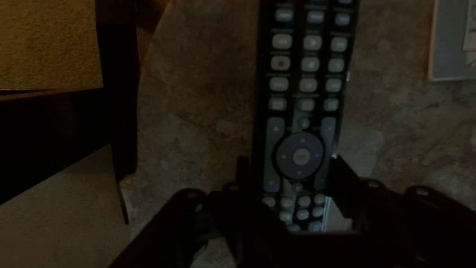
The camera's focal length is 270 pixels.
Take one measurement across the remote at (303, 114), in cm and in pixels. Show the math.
Physical span ≈ 4.5 cm
Edge pixels: (254, 112), (341, 117)
Span in pixels = √((341 − 254)² + (117 − 112)²) = 87 px
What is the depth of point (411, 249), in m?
0.08
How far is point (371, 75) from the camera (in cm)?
19.4
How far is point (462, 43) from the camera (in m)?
0.18
